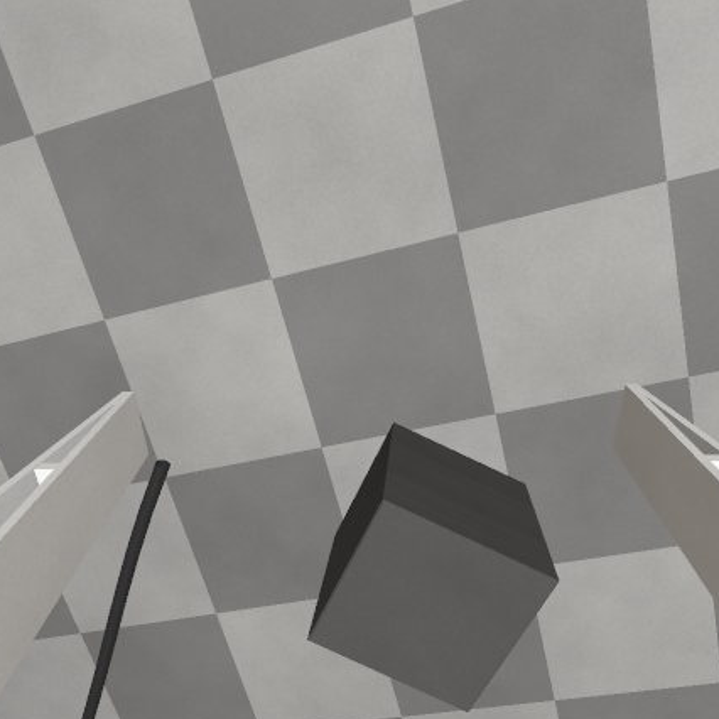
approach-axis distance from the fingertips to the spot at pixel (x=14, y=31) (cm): 6.2
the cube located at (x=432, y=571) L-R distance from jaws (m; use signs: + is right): +0.012
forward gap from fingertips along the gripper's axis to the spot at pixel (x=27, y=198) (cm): 5.6
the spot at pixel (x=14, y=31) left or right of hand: left
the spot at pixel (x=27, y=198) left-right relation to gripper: left
